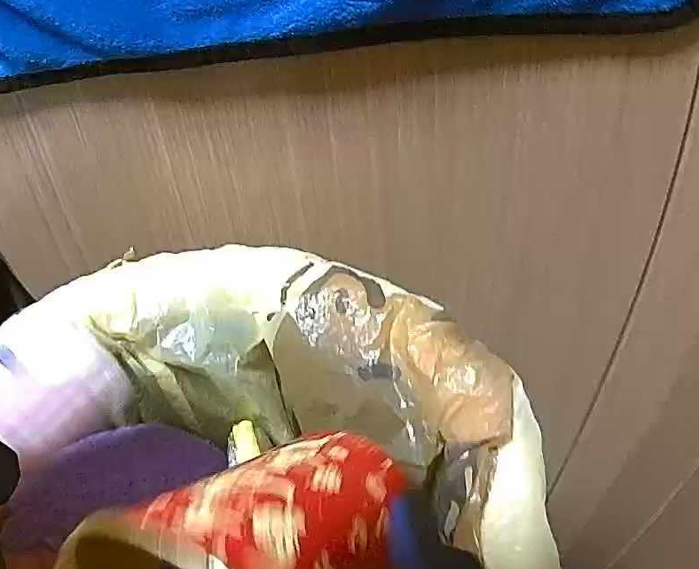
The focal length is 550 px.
Query: Quick one: the surface at (568, 385) or the surface at (417, 351), which is farther out from the camera? Answer in a sentence.
Result: Of the surface at (417, 351) and the surface at (568, 385), the one sitting further away is the surface at (568, 385).
Query: How far are the surface at (568, 385) and the surface at (417, 351) from each other (cm)? Answer in a sentence.
Result: The Euclidean distance from the surface at (568, 385) to the surface at (417, 351) measures 16.2 centimetres.
Query: what depth is the surface at (531, 119) at
(in cm) Answer in a sentence.
Result: The distance between the camera and the surface at (531, 119) comes out to 20.3 centimetres.
Query: How far does the surface at (309, 277) lie from the point of view of this shot (cm)? Answer in a sentence.
Result: The picture puts the surface at (309, 277) at a depth of 20.5 centimetres.
